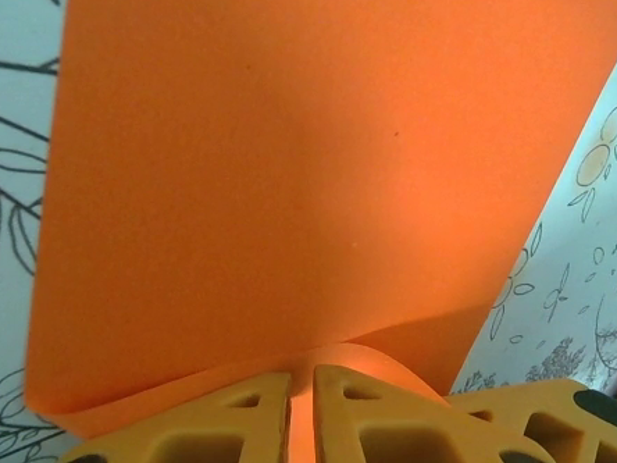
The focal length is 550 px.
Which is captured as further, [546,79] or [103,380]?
[546,79]

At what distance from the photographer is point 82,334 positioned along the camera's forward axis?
0.07m

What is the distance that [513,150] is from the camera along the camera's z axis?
101 millimetres

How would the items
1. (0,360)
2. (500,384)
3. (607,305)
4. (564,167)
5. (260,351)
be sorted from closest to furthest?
1. (0,360)
2. (260,351)
3. (564,167)
4. (500,384)
5. (607,305)

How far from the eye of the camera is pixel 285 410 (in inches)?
3.16

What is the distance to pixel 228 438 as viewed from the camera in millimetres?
72

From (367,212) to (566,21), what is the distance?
4.8 centimetres

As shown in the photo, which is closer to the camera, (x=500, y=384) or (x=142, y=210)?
(x=142, y=210)

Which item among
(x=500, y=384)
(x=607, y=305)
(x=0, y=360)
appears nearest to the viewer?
(x=0, y=360)

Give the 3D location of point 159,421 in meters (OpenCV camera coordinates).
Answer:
(-0.020, 0.025, 0.074)

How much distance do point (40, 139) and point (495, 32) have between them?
2.59 inches

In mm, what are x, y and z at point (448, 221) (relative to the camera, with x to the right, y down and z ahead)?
(25, -2, 99)

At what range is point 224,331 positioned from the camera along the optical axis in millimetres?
79

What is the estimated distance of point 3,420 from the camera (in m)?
0.07

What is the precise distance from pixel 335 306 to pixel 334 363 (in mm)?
12

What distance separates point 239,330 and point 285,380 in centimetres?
1.2

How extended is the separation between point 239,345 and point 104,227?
31 mm

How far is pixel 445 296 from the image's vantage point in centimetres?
11.2

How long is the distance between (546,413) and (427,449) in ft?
0.17

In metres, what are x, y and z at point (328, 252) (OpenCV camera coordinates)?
(0.003, 0.003, 0.084)

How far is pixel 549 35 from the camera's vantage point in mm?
90

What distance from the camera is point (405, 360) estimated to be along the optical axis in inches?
4.53

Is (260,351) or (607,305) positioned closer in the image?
(260,351)
